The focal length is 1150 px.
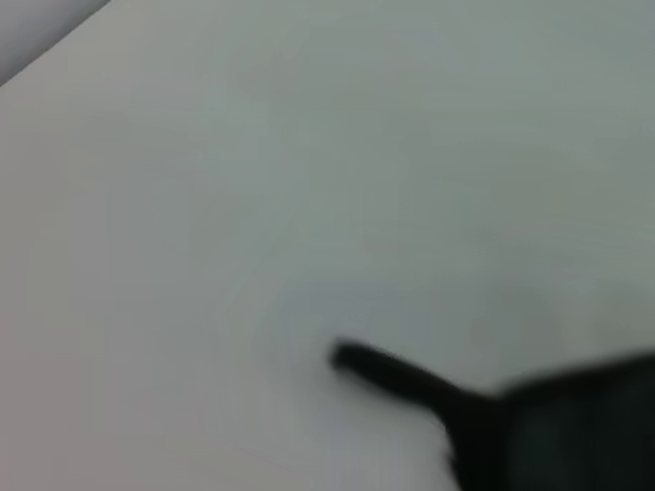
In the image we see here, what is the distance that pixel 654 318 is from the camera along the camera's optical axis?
1.403 ft

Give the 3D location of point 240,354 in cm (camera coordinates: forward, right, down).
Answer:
(40.4, -3.0, 3.7)

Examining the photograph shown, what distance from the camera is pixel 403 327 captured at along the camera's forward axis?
41.6 centimetres

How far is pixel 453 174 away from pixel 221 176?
94 millimetres

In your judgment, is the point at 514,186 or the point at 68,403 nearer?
the point at 68,403

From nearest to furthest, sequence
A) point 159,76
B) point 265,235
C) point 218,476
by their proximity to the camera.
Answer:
point 218,476 < point 265,235 < point 159,76

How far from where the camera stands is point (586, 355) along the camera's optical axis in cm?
41.3

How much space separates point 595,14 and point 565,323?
20.0 centimetres

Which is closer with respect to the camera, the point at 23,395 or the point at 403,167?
the point at 23,395

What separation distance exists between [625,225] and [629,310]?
4.5 cm

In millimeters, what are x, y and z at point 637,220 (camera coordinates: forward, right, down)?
(462, 126, -10)

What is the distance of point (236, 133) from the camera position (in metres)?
0.479

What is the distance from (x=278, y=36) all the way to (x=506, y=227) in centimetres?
14.7

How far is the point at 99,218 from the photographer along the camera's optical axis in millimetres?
442

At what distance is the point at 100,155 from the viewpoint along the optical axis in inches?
18.26

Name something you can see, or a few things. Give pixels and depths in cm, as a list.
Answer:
- dark rag (582, 486): 35.9 cm

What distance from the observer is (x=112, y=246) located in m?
0.433

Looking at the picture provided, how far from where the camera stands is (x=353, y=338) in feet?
1.350
